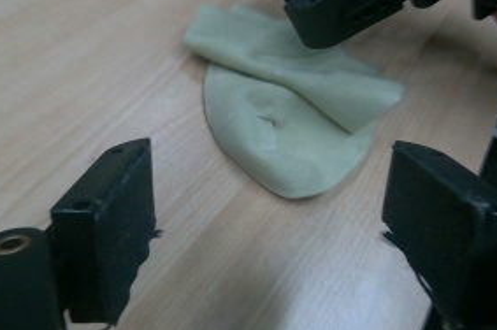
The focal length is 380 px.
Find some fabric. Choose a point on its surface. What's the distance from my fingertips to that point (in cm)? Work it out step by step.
Where the fingertips would meet: pixel (267, 180), depth: about 11.4 cm
Fabric: pixel (295, 99), depth: about 16.7 cm
Forward = object depth - fingertip depth = 16.7 - 11.4 = 5.3 cm
Right of the fingertips: about 1.7 cm
Down from the fingertips: about -3.2 cm
Distance = sqrt(forward^2 + right^2 + down^2) = sqrt(5.3^2 + 1.7^2 + (-3.2)^2) = 6.4 cm
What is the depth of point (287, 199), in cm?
14.6
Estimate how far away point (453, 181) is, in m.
0.075
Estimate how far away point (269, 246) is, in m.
0.134
